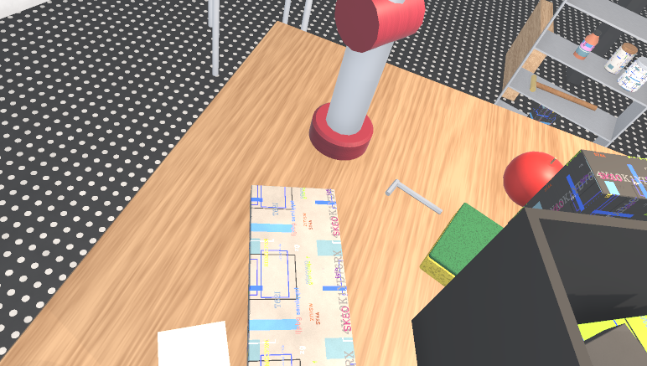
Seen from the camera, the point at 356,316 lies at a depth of 46.1 cm.
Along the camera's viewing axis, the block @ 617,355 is 35.6 cm out.
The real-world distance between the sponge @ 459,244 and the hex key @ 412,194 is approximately 9.8 cm.
